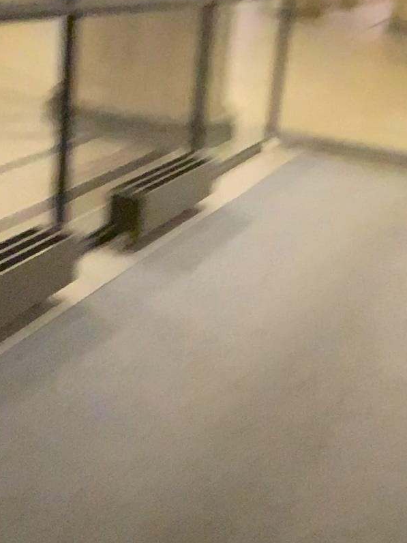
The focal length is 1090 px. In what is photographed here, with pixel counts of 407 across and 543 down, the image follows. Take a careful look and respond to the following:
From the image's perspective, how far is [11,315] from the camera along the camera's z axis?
13.4ft

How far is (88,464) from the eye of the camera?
3.21 metres

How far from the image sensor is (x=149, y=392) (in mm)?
3759

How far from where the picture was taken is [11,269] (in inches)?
161

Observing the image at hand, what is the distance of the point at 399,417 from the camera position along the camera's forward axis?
3.75m

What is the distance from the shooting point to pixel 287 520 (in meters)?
3.01

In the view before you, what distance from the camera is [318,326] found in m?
4.56
